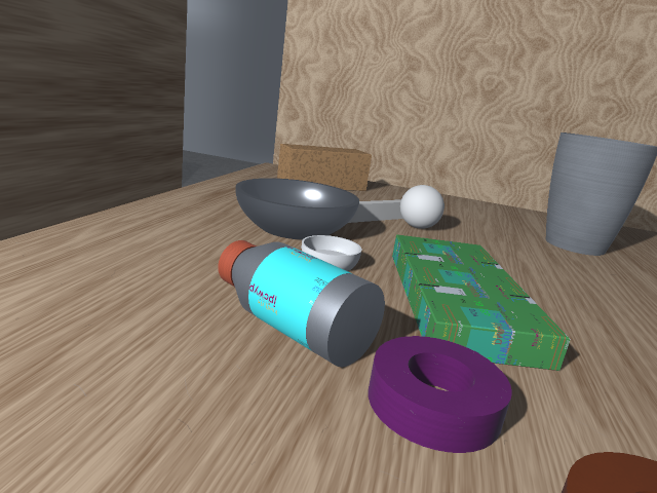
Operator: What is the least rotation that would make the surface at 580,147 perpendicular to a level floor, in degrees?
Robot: 1°.
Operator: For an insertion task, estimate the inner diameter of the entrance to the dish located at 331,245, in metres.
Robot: 0.05 metres.
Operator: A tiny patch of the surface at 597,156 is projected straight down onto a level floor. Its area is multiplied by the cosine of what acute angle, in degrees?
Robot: 87°.
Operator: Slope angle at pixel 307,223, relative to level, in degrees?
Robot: 62°.
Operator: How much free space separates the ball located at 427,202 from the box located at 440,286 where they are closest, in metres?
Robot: 0.09 metres.
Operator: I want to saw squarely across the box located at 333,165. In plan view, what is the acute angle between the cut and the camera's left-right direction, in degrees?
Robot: 62°.
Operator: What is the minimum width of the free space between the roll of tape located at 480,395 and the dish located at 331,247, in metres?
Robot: 0.13 metres.
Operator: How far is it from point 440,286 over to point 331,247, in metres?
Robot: 0.13 metres.
